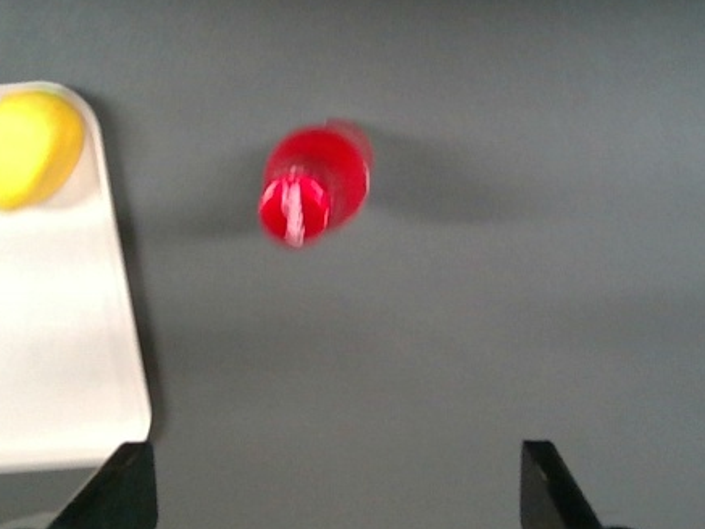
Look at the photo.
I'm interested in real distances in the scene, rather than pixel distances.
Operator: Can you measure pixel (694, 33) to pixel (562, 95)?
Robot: 88 millimeters.
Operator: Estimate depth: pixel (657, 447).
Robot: 436 millimeters.
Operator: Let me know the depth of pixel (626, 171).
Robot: 392 millimeters.
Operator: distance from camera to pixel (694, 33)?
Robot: 369 millimeters.
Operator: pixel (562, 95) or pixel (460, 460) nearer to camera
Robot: Pixel (562, 95).
